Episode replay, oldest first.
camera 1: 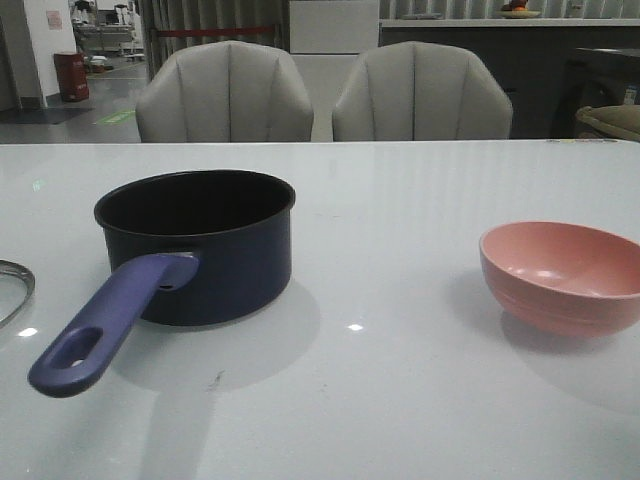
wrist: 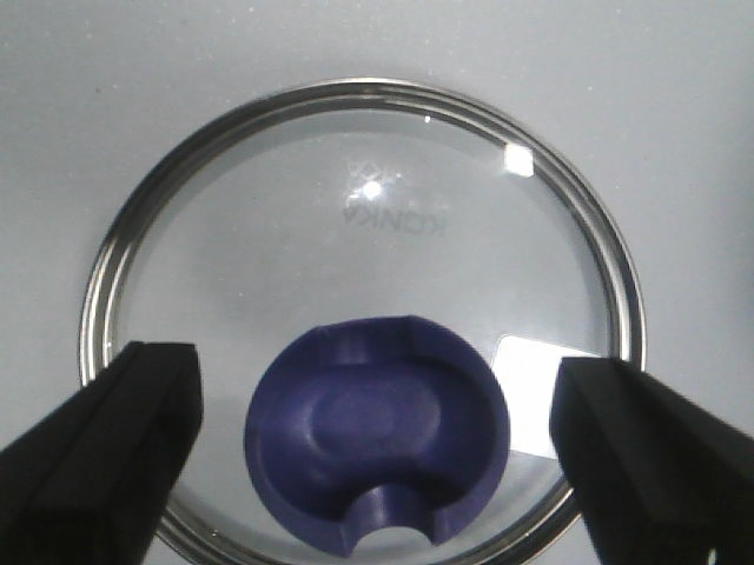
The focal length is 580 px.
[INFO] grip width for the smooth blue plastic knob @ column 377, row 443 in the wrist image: 6.0 centimetres.
